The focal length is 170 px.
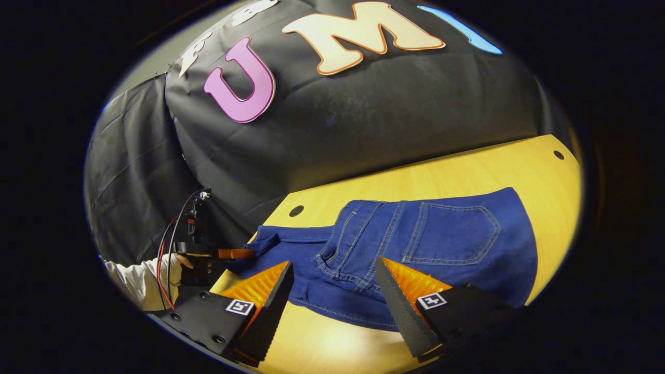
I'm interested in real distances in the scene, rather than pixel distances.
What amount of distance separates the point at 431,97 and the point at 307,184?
492 millimetres

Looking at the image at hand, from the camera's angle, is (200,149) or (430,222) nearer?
(430,222)

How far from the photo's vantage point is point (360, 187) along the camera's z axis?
1.497 feet

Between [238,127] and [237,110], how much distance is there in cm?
7.0

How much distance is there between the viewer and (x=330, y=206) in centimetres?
44.8

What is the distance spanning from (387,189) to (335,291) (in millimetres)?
287

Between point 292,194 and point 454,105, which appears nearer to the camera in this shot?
point 454,105

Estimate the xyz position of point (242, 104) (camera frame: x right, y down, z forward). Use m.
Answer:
(-0.278, -0.303, 0.387)

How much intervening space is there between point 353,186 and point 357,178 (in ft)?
0.149

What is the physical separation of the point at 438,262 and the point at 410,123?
34.8 centimetres

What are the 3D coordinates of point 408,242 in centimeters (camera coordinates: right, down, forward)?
(9.8, 7.7, 19.2)

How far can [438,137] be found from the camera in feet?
1.126

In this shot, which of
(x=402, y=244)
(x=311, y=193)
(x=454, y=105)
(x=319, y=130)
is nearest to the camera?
(x=402, y=244)

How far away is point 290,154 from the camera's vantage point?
50.5 cm

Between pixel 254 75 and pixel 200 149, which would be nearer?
pixel 254 75

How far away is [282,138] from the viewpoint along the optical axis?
1.528ft

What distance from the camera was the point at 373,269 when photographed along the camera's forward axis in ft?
0.630

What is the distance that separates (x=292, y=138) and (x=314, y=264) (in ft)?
1.270

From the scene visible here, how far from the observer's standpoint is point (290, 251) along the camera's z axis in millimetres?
330

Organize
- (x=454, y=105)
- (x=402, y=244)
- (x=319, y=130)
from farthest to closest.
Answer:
(x=319, y=130) > (x=454, y=105) > (x=402, y=244)

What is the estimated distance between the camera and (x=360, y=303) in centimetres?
16.1

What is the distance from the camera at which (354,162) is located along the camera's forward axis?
0.474 metres

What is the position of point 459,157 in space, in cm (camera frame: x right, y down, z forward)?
(33.1, -10.2, 33.8)
